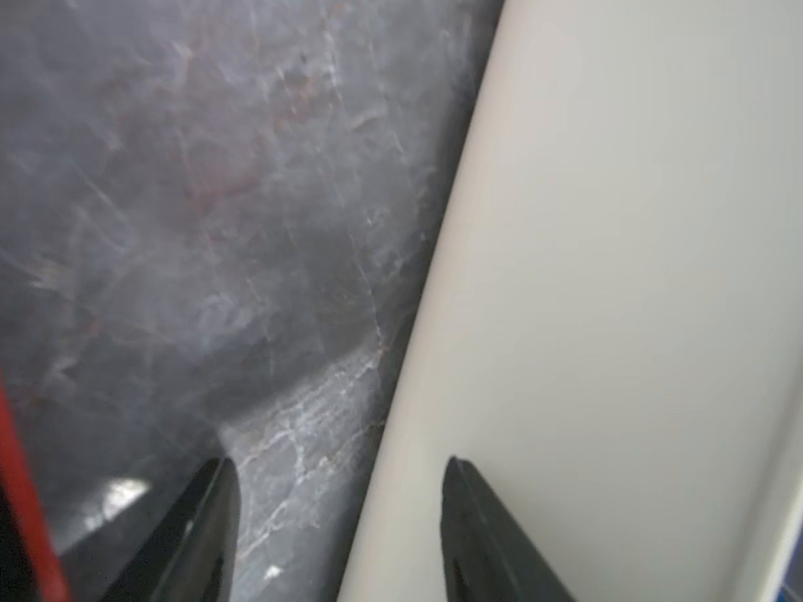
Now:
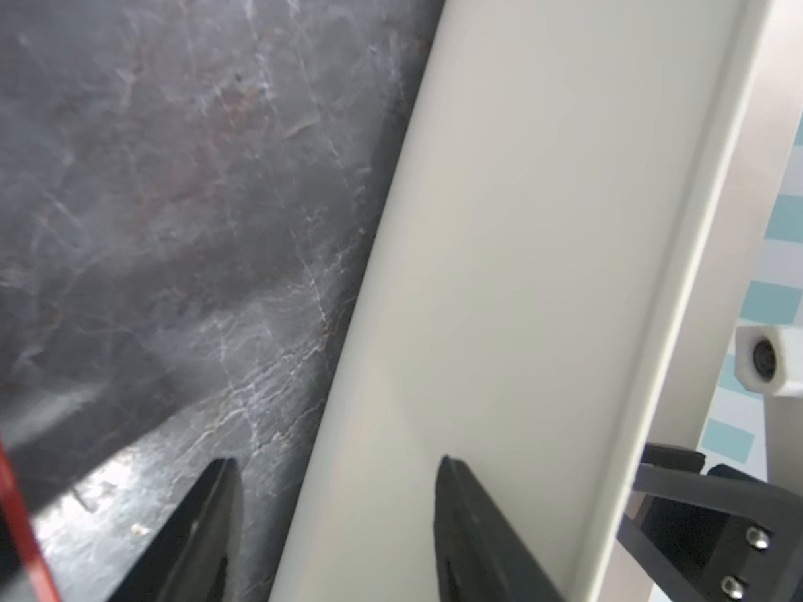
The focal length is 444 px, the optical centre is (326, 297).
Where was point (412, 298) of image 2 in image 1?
[492, 307]
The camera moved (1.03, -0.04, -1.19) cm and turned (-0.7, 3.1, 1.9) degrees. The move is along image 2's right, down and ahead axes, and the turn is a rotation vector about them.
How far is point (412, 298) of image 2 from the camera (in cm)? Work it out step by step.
Match in image 1: (492, 307)
Lens distortion: small
Corrected for the turn = (492, 307) rotated by (0.7, -3.1, -1.9) degrees = (465, 296)
Parallax in x = 465 - 412 = 53 px
Pixels from centre = 465 - 326 = 139 px
Depth = (focal length * move right - pixels from centre * move ahead) / parallax = (444 * 1.03 - 139 * (-1.19)) / 53 = (457.32 - (-165.41)) / 53 = 622.73 / 53 = 11.7 cm
